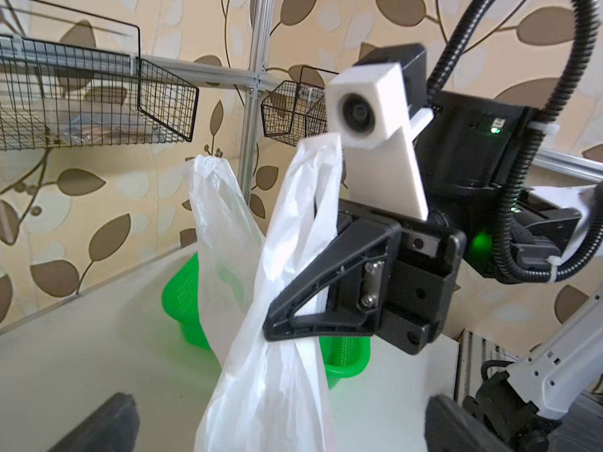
[INFO] offset from gripper axis to the plastic bag seen at (263,442): Left by 0.9 cm, down by 6.5 cm.
[INFO] the plastic bag seen at (263,442) depth from viewpoint: 15.0 cm.
